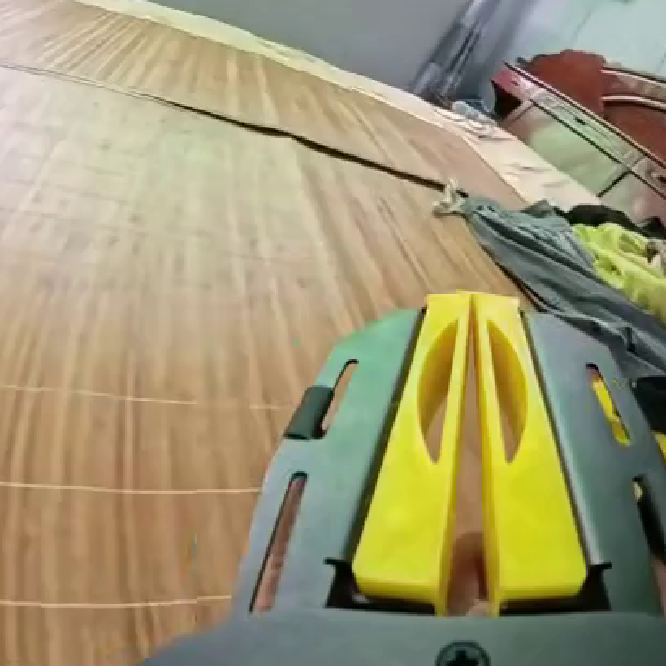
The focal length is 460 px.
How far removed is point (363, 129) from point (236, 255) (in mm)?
714

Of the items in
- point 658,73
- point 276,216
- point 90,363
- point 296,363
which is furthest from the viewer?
point 658,73

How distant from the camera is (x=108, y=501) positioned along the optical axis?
0.851ft

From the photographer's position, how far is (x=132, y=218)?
0.468 m

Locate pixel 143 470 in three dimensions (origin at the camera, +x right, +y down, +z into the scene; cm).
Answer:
(-12.4, 8.6, 28.4)

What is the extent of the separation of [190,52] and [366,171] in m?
0.598

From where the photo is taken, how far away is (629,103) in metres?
1.458

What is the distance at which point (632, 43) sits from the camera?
1.492 metres

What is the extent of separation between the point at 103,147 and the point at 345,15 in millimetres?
2036

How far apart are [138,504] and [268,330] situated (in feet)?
0.663

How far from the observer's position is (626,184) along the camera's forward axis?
132.2 cm

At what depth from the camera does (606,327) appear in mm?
584

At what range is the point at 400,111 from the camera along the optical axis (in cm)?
142.7

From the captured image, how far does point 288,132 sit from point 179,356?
606 mm

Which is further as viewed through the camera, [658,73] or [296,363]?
[658,73]

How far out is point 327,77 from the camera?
1371 mm

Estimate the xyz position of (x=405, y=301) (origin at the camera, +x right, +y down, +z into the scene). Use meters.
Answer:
(0.087, -0.039, 0.556)

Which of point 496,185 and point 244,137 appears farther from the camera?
point 496,185

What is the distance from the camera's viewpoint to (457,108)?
1.900 m

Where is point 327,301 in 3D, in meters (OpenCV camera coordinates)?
(-0.007, -0.034, 0.494)

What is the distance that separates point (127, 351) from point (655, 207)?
5.051 feet

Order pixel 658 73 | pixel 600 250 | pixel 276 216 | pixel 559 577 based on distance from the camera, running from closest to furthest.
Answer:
pixel 559 577
pixel 276 216
pixel 600 250
pixel 658 73

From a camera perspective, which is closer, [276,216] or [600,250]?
[276,216]
